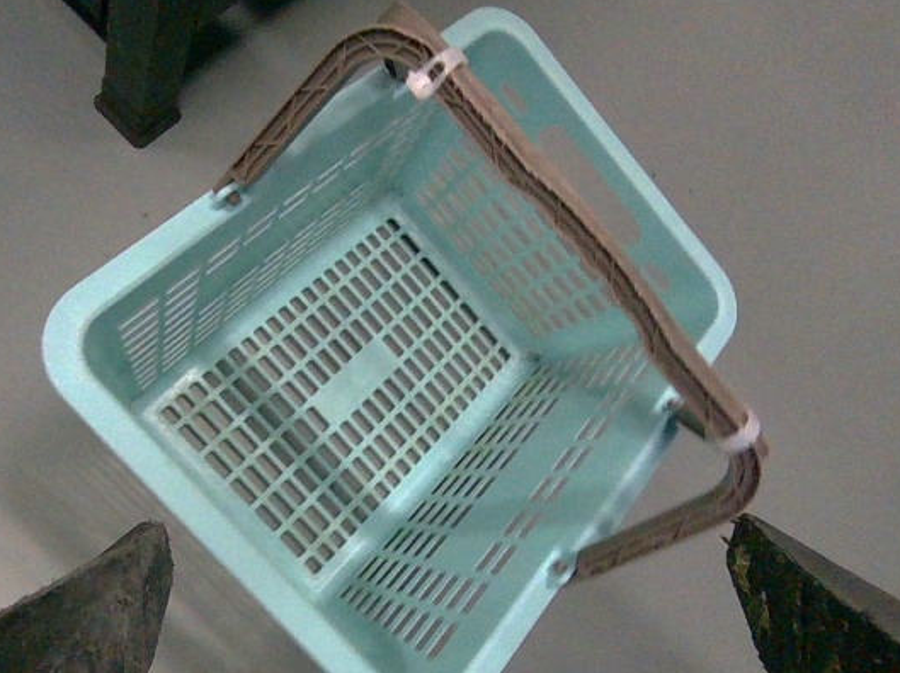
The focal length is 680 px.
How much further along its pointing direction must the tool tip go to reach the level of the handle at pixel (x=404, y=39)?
22.5 centimetres.
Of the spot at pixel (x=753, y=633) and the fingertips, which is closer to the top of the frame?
The fingertips.
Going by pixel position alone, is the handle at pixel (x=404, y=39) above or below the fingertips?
Above.
